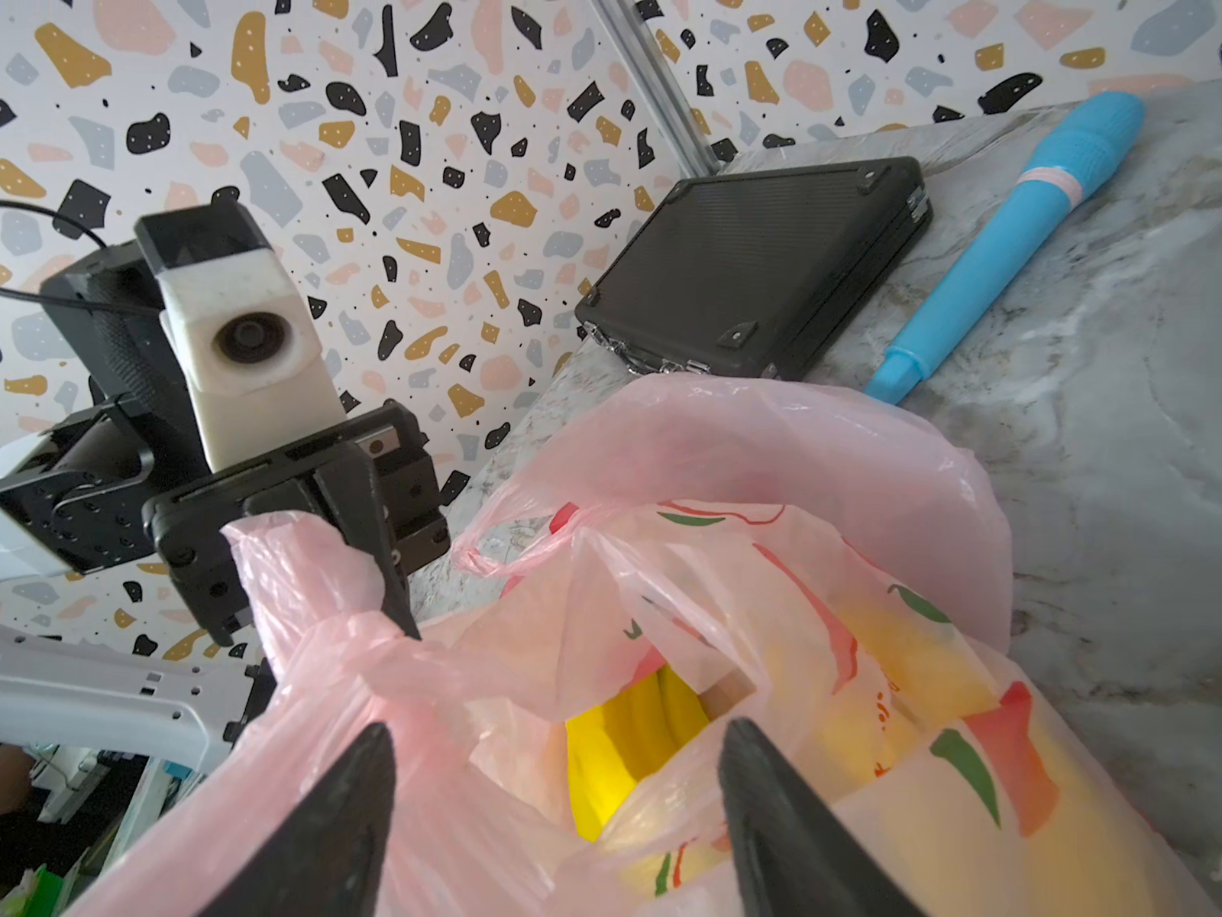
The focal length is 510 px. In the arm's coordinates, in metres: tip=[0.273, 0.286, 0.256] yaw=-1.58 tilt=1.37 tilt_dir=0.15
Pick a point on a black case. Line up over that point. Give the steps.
Black case: pixel (756, 262)
Where the gripper would land: below the image
Offset right in the image ~ 0.085 m
Offset up in the image ~ 0.394 m
Image right, in the arm's axes = (cos(yaw), sin(yaw)) = (cos(-1.58), sin(-1.58)) = (-0.009, -1.000)
Image up, in the arm's axes = (-sin(yaw), cos(yaw)) = (1.000, -0.009)
Move = offset right * image right + offset up * image up = 0.085 * (-0.009, -1.000) + 0.394 * (1.000, -0.009) = (0.393, -0.089) m
Goal = tip + move = (0.273, 0.286) + (0.393, -0.089) = (0.666, 0.197) m
Distance to move = sqrt(0.393**2 + (-0.089)**2) = 0.403 m
Already lined up (within 0.02 m)? 0.403 >= 0.02, so no
